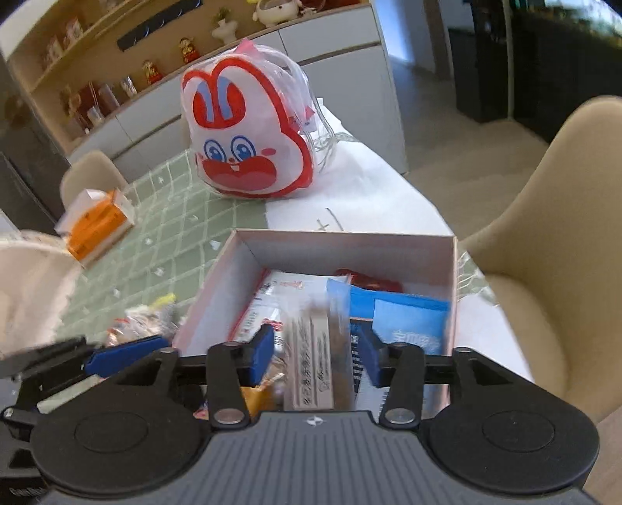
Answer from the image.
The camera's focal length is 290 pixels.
Input: Depth to the white printed label at pixel <311, 361>, please.
A. 130 mm
B. 243 mm
Output: A. 130 mm
Input: Is distance camera to the beige chair at pixel <552, 241> smaller than 210 mm?
A. Yes
B. No
Output: B. No
Input: What margin of depth does the orange carton at pixel <97, 223> have over the blue foil packet at pixel <408, 319>?
A. 262 mm
B. 141 mm
Output: A. 262 mm
Input: depth from camera for the open pale cardboard box at pixel <342, 245>
A. 436 mm
B. 818 mm
C. 232 mm
Output: C. 232 mm
